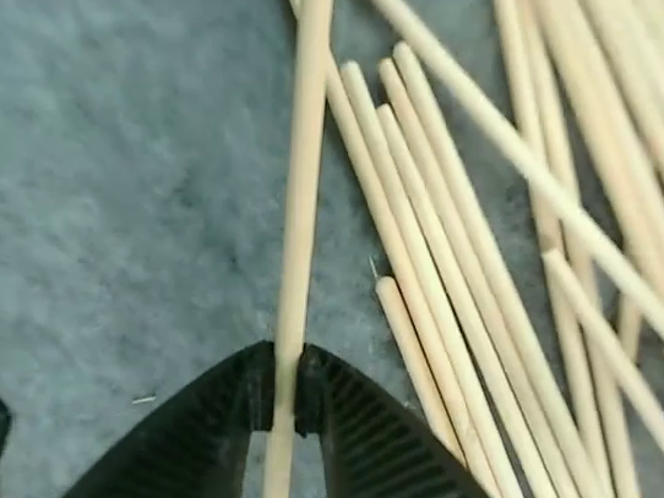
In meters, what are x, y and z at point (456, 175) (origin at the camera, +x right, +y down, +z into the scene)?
(0.034, -0.020, 0.153)

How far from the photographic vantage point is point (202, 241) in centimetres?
15.8

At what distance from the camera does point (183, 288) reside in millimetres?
159

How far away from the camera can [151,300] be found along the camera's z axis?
15.9cm

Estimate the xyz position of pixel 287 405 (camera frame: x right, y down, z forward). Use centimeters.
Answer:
(-1.0, 3.6, 12.7)

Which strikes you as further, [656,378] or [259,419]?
[656,378]

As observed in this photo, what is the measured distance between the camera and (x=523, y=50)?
0.15 m

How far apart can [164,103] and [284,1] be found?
1.74 inches

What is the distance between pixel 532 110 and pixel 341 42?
5.5 cm

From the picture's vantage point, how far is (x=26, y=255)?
0.527ft

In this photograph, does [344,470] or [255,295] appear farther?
[255,295]

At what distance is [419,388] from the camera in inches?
6.13

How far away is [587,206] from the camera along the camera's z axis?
0.15 metres

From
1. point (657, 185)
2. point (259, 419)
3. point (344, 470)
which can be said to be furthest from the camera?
point (657, 185)

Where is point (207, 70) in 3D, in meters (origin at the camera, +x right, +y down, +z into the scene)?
(-0.035, -0.051, 0.157)

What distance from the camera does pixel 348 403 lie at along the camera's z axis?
10.8cm

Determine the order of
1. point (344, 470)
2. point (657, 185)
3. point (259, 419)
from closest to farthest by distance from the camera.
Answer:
point (344, 470) < point (259, 419) < point (657, 185)

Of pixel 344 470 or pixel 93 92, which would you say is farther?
pixel 93 92

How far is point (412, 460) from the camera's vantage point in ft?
0.30

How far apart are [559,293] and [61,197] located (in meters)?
0.14

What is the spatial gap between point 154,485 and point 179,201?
0.09 m

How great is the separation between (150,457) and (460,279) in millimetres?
95

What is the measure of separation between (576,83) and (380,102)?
0.05 m
